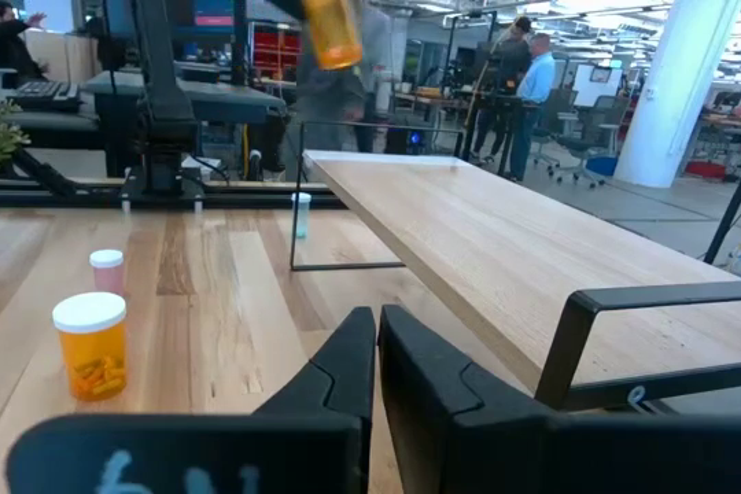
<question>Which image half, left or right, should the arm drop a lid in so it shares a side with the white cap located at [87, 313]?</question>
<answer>left</answer>
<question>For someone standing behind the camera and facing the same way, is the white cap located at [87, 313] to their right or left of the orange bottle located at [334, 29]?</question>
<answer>left</answer>
